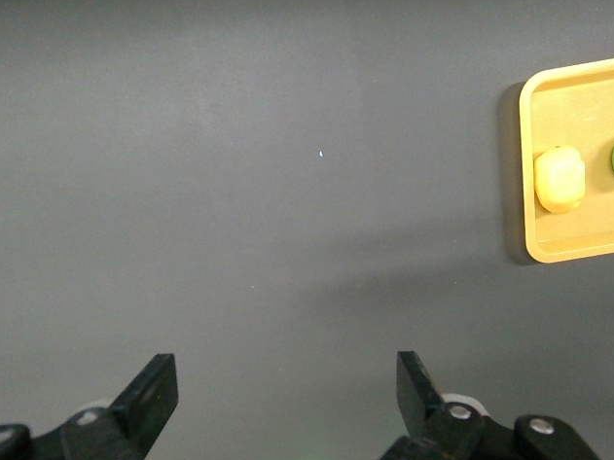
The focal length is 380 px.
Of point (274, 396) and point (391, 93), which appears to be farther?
point (274, 396)

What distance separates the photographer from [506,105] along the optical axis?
1.702 ft

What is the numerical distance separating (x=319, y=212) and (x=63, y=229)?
0.373 metres

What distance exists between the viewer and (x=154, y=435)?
13.0cm

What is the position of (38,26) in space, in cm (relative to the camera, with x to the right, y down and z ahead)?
(-35.2, -26.6, 49.9)

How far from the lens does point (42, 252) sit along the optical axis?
55.6 centimetres

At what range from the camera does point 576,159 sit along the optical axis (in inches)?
19.11

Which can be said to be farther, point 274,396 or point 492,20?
point 274,396

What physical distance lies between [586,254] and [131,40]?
69.8 cm

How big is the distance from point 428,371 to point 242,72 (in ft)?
1.733

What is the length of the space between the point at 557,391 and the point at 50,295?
81.4 centimetres

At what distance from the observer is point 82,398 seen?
0.602 metres

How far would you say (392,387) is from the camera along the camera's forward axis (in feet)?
1.966

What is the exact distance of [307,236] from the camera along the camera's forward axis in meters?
0.553

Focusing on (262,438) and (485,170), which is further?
(262,438)

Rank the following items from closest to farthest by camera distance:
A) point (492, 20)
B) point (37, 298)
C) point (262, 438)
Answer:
point (492, 20) < point (37, 298) < point (262, 438)

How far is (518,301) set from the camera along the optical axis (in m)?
0.573

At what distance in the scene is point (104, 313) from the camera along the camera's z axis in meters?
0.574

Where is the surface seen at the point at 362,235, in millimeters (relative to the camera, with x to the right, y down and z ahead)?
(81, 9, 553)

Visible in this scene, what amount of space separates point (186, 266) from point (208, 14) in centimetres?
34.8

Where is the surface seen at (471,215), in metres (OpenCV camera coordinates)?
(0.241, -0.021, 0.548)

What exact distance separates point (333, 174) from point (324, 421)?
40.0 cm

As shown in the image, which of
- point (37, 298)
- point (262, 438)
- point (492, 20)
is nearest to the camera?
point (492, 20)
